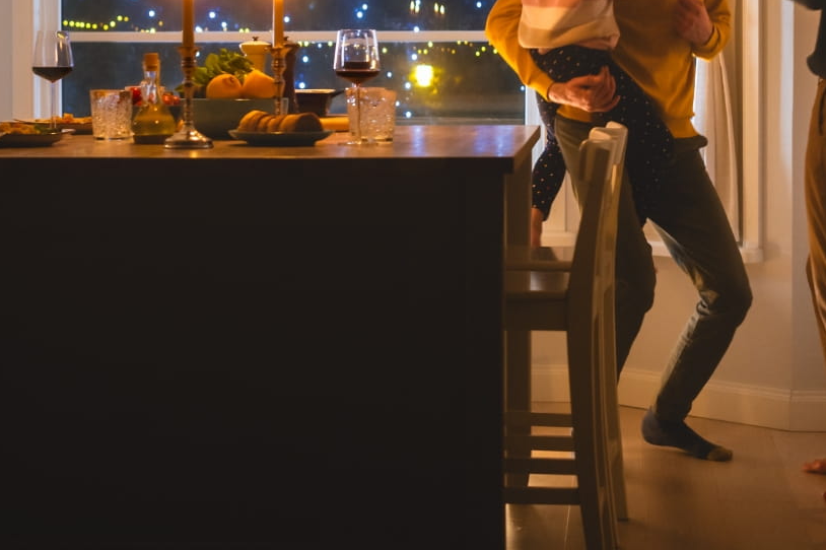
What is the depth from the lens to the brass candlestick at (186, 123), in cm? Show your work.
Edge pixels: (188, 43), (188, 149)
Actual span across the line of sight ≈ 21.1 cm
Span in the image = 149 - 43 = 106 px
Focal length ≈ 1430 px
Distance from the camera = focal length × actual span / span in the image = 1430 × 21.1 / 106 = 284.7 cm
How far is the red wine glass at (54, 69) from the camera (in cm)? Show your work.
Edge pixels: (52, 30), (52, 122)
Actual span across the line of sight ≈ 18.8 cm
Span in the image = 122 - 30 = 92 px
Distance from the camera = focal length × actual span / span in the image = 1430 × 18.8 / 92 = 292.2 cm
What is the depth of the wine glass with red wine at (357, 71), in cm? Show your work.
Edge pixels: (356, 28), (356, 142)
Actual span across the line of sight ≈ 22.0 cm
Span in the image = 142 - 28 = 114 px
Distance from the camera = focal length × actual span / span in the image = 1430 × 22.0 / 114 = 276.0 cm
